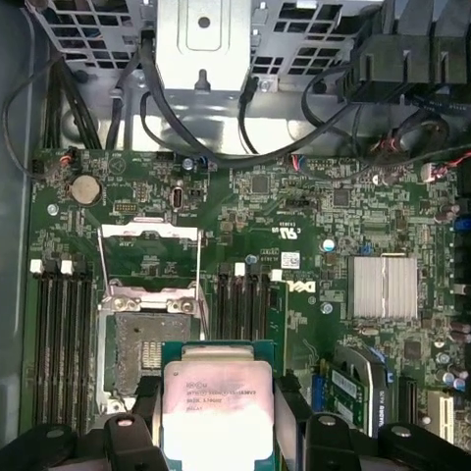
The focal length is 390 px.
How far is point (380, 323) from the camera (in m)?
0.271
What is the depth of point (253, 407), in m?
0.150
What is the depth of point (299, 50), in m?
0.254
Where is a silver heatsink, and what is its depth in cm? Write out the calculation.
Position in the image: (384, 282)
Edges: (349, 287), (417, 287)
Size in pixels = 417 - 349 = 68 px
Real size ≈ 4.5 cm
Distance = focal length × real size / size in pixels = 390 × 4.5 / 68 = 25.8 cm
